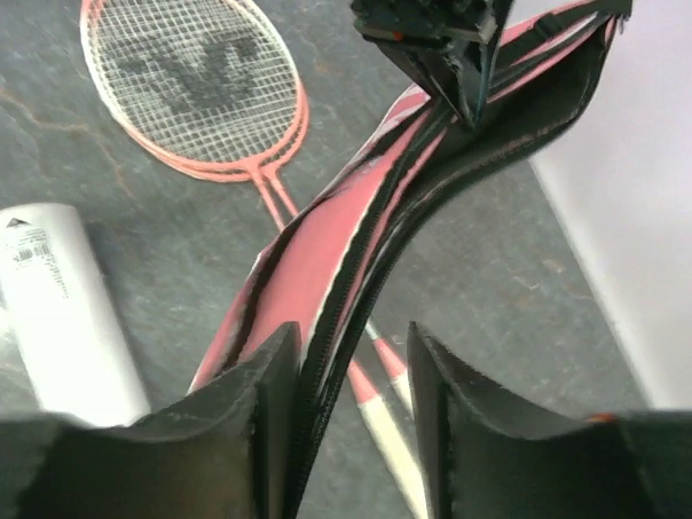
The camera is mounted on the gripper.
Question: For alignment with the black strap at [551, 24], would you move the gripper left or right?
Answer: right

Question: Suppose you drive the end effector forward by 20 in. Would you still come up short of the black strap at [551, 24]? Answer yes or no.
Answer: no

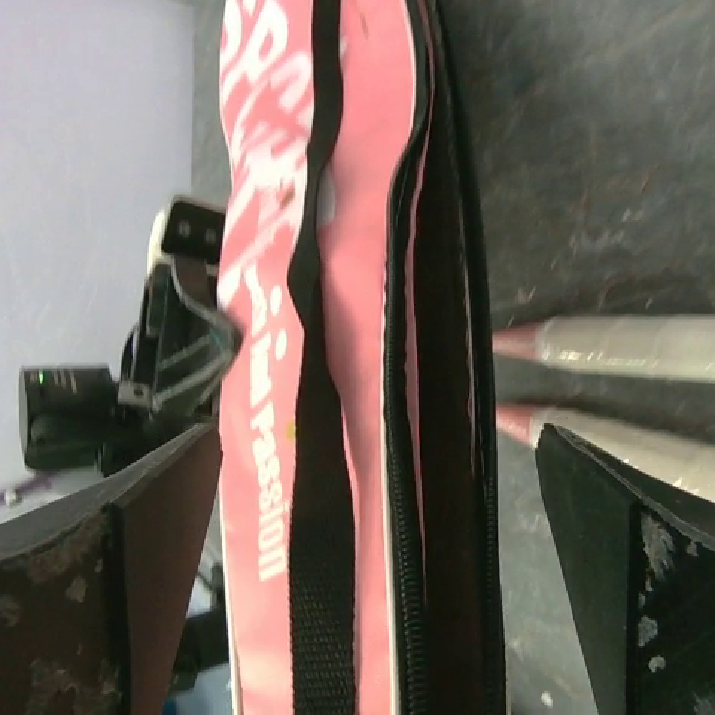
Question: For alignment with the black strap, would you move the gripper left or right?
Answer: left

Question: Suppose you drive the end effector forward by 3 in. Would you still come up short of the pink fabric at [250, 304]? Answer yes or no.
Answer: yes

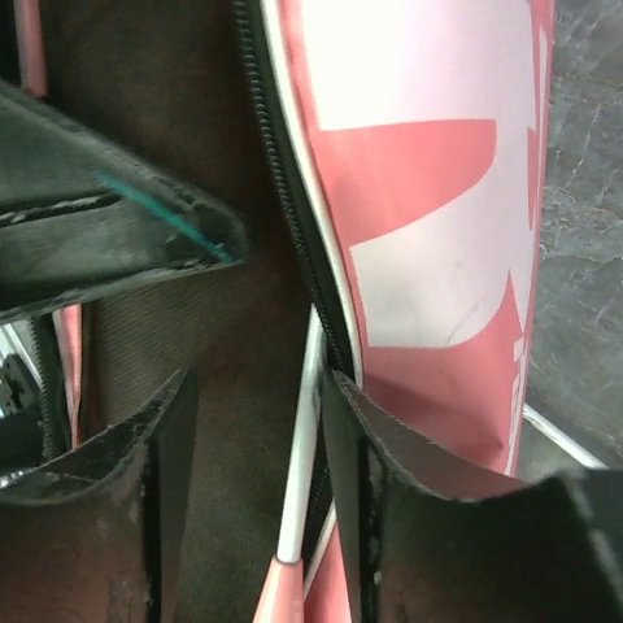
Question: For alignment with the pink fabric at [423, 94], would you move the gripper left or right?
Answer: right

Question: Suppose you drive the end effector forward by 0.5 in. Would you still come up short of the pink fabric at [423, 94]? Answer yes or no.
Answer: yes

